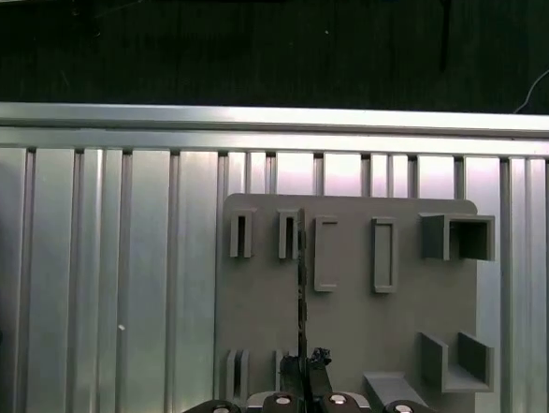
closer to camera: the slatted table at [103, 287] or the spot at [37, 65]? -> the slatted table at [103, 287]
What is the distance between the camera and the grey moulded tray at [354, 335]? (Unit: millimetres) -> 293 mm
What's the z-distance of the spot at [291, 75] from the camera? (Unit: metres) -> 1.136 m
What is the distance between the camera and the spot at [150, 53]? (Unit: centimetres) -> 112.9 cm
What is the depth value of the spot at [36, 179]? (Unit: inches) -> 11.9 in
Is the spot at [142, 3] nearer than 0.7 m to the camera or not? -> no
